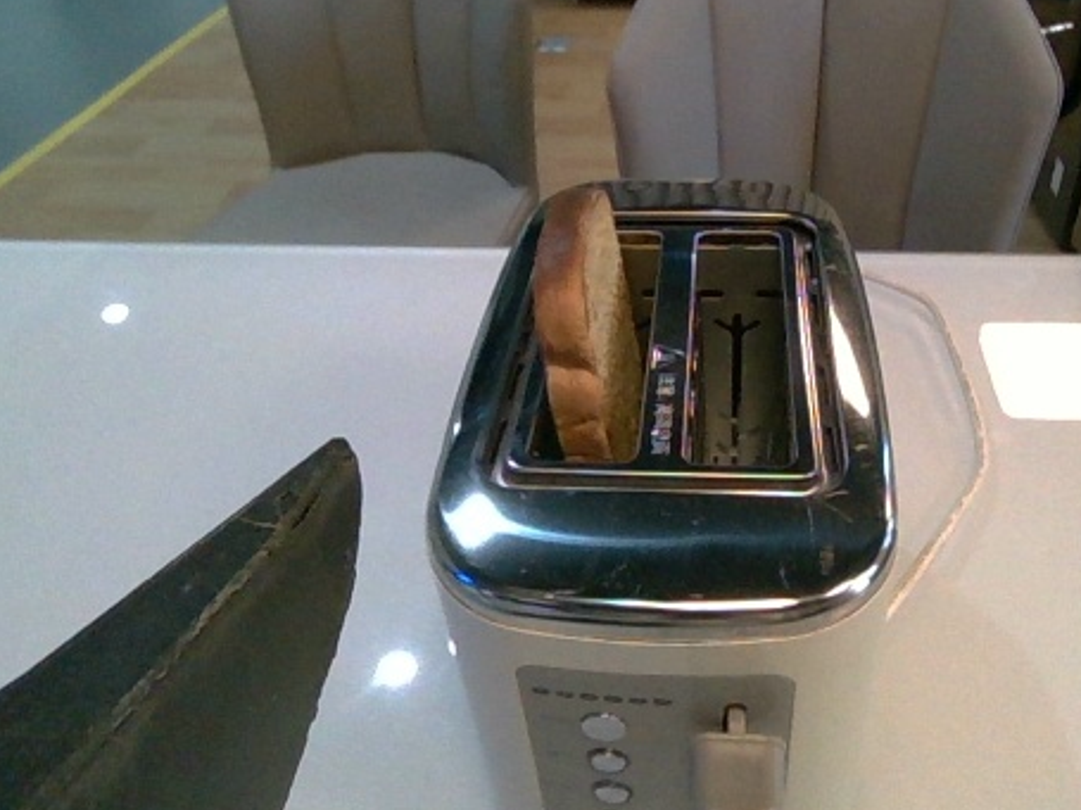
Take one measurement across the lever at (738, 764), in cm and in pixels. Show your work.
Physical span ≈ 3.0 cm
Edge pixels: (692, 764), (785, 764)
Span in the image = 785 - 692 = 93 px
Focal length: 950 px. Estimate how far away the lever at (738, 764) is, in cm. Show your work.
Distance = focal length × physical span / span in the image = 950 × 3.0 / 93 = 30.6 cm
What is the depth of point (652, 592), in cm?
27.0
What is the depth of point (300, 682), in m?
0.09
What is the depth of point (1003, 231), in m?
1.09
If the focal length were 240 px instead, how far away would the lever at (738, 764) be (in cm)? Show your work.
Distance = focal length × physical span / span in the image = 240 × 3.0 / 93 = 7.7 cm
